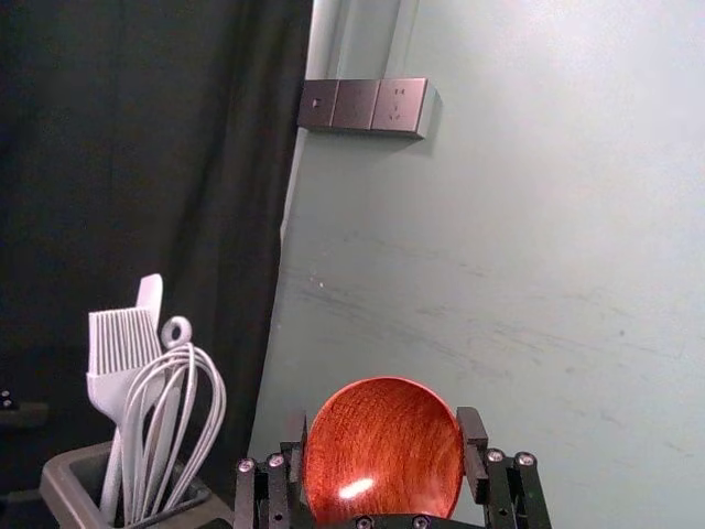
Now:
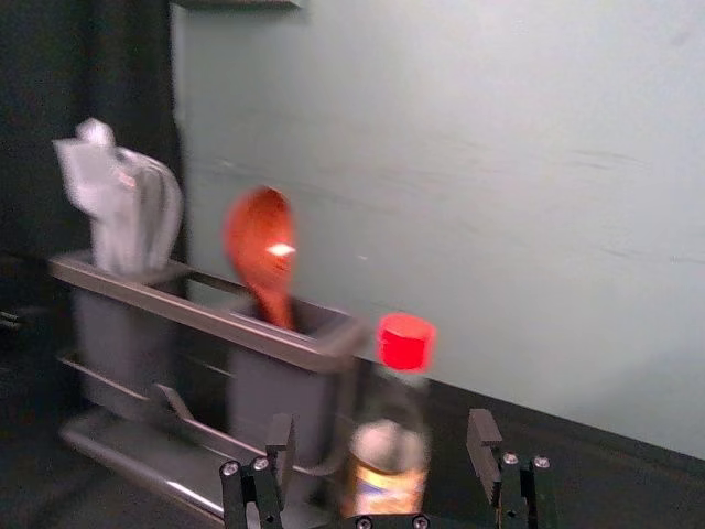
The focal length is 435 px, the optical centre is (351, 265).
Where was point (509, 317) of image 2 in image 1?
out of view
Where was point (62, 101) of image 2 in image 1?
[173, 208]
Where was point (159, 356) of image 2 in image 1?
out of view
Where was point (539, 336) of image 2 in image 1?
out of view
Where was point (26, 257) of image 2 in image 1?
hidden
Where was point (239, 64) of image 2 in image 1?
[350, 187]
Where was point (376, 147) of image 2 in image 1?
[491, 295]
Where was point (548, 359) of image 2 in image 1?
out of view
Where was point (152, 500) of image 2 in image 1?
out of view
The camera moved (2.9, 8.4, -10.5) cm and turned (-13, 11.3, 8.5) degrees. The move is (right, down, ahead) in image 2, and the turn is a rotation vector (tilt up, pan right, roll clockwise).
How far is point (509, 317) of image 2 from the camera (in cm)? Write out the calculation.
Same point in image 1: out of view, so can't triangulate
Estimated depth: about 76.6 cm
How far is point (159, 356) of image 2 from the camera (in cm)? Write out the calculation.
Same point in image 1: out of view, so can't triangulate
Estimated depth: about 34.2 cm
